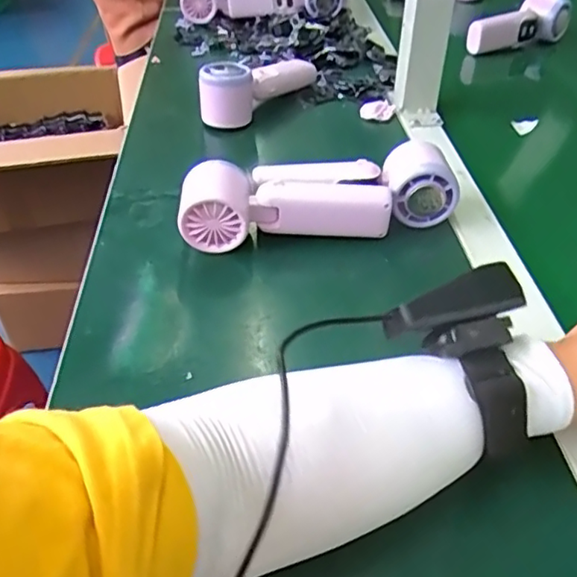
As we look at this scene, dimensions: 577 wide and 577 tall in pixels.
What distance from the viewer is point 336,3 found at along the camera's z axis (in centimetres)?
86.0

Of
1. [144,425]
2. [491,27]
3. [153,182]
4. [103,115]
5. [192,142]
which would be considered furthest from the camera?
[103,115]

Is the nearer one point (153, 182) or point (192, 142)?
point (153, 182)

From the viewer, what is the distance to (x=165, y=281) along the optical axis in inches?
18.01

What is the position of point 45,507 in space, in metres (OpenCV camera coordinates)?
(-0.076, 0.068, 0.185)

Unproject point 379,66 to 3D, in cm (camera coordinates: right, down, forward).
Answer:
(11.5, -27.9, 75.1)

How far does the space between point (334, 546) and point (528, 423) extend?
0.115m

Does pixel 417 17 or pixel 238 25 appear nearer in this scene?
pixel 417 17

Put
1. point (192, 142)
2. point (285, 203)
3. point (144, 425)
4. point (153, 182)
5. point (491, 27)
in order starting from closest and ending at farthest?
point (144, 425) → point (285, 203) → point (153, 182) → point (192, 142) → point (491, 27)

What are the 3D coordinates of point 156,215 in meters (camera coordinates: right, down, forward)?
(-0.116, -0.064, 0.523)

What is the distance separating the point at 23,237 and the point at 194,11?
570 mm

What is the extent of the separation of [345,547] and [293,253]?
25.6 centimetres

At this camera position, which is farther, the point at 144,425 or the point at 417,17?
the point at 417,17

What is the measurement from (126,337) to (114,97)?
1.023m

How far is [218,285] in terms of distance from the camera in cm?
47.1

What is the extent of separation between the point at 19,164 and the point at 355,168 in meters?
0.640

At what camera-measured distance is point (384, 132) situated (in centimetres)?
65.2

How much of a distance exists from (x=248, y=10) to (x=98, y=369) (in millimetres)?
675

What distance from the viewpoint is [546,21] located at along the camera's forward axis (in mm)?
819

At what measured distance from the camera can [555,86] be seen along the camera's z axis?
1180mm

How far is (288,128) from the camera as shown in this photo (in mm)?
660

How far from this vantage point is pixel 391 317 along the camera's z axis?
1.022ft

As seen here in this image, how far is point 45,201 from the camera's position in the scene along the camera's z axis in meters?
1.045
